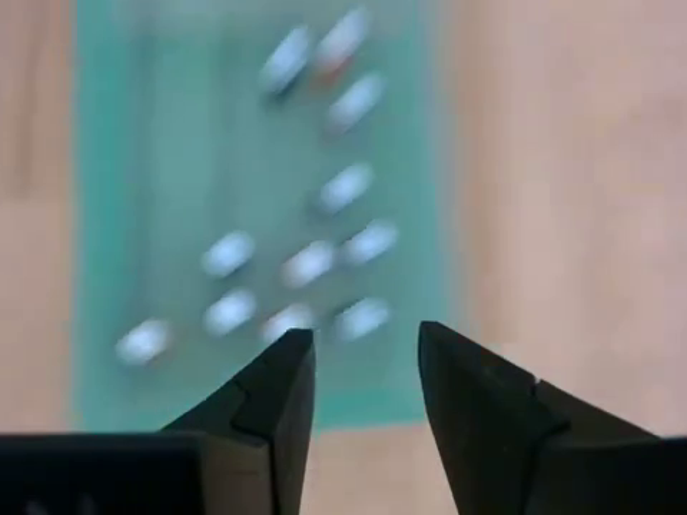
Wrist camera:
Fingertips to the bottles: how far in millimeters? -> approximately 140 millimetres
